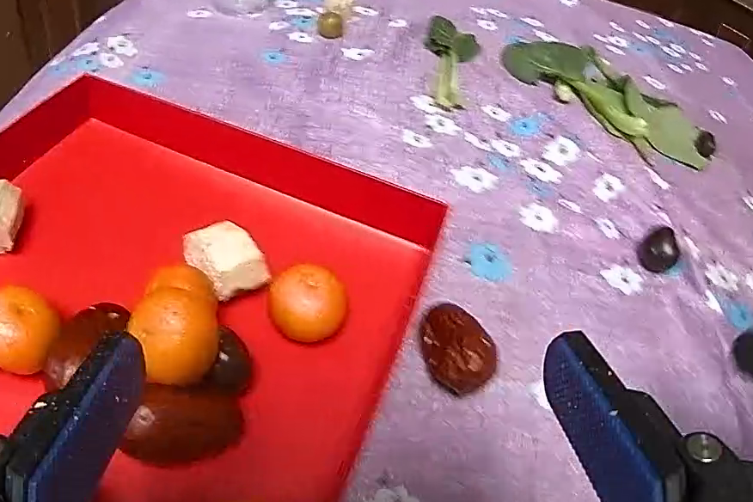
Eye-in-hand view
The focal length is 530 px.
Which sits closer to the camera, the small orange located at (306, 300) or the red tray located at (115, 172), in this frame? It's the small orange.
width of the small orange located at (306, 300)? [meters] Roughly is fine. Approximately 0.03 meters.
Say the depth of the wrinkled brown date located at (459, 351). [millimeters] Its depth is about 208 millimeters.
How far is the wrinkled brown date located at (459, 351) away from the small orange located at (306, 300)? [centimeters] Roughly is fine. roughly 7 centimeters
